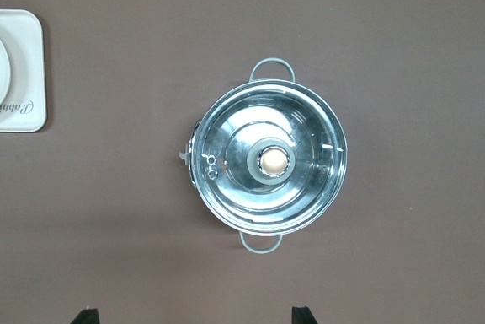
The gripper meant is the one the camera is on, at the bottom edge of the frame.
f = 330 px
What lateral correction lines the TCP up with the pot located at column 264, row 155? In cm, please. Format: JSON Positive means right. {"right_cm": 8.0}
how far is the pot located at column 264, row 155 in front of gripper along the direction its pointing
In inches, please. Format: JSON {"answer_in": 12.0}
